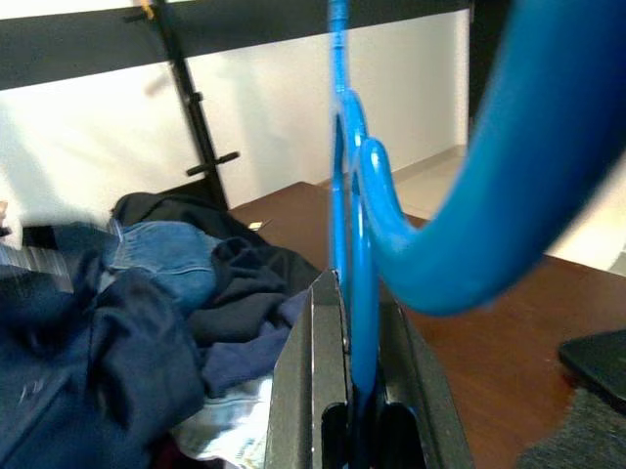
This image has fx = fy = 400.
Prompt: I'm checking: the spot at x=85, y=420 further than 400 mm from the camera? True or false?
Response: false

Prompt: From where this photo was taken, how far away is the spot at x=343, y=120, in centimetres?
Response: The camera is 9.1 cm from the spot at x=343, y=120.

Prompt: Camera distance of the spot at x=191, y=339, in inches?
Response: Roughly 10.2 in.

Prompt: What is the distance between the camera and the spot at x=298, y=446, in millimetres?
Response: 62 mm.

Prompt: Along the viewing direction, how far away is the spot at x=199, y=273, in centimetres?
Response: The depth is 32.7 cm.

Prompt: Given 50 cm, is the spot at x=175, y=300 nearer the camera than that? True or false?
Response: true

